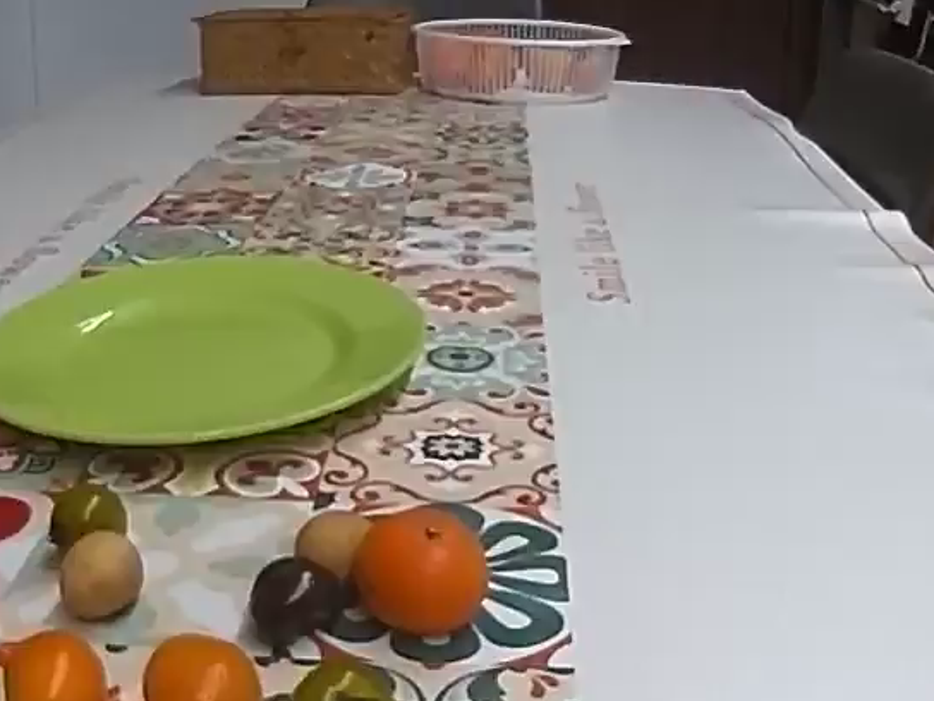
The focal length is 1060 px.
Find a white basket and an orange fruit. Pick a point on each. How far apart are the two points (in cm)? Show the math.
White basket: at (462, 57), depth ≈ 118.2 cm
Orange fruit: at (416, 569), depth ≈ 31.1 cm
Offset in the image plane ≈ 48.1 cm
Depth offset = 118.2 - 31.1 = 87.1 cm
Straight-line distance = sqrt(offset in the image plane^2 + depth offset^2) = sqrt(48.1^2 + 87.1^2) = 99.5 cm
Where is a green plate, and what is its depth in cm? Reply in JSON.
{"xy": [215, 344], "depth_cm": 51.4}
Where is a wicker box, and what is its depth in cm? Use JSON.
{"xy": [253, 48], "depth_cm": 119.9}
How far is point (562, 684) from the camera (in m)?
0.307
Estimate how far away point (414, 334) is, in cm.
48.4
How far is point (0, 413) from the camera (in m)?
0.407
